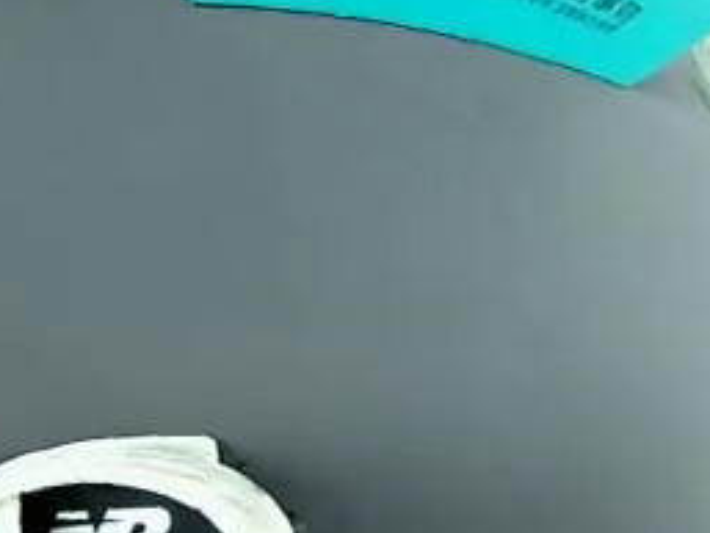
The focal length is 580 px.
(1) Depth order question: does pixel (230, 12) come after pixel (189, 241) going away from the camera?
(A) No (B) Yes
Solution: (B)
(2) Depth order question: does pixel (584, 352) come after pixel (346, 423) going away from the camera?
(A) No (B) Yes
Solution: (B)
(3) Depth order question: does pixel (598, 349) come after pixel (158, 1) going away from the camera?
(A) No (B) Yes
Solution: (B)
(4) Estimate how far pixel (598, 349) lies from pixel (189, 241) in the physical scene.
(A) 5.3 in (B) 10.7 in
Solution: (B)
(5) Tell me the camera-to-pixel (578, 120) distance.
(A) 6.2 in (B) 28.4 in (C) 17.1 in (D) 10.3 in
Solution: (C)
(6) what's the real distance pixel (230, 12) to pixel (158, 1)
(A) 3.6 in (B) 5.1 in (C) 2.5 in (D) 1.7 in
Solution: (D)
